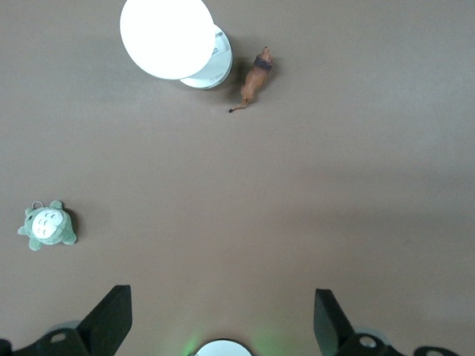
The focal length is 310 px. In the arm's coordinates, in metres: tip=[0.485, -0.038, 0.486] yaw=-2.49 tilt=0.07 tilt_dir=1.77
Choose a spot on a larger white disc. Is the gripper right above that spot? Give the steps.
Larger white disc: at (166, 33)
Going straight down, the gripper lands at: (245, 181)
Gap right in the image ≈ -0.087 m
Gap up in the image ≈ 0.219 m
Image right, in the arm's axes = (cos(yaw), sin(yaw)) = (cos(-2.49), sin(-2.49)) = (-0.795, -0.606)
Image up, in the arm's axes = (-sin(yaw), cos(yaw)) = (0.606, -0.795)
Move = gap right * image right + gap up * image up = -0.087 * (-0.795, -0.606) + 0.219 * (0.606, -0.795) = (0.202, -0.121) m
Goal = tip + move = (0.485, -0.038) + (0.202, -0.121) = (0.687, -0.159) m
Length of the move = sqrt(0.202^2 + (-0.121)^2) = 0.235 m
Lined up (within 0.02 m)? 0.235 >= 0.02, so no
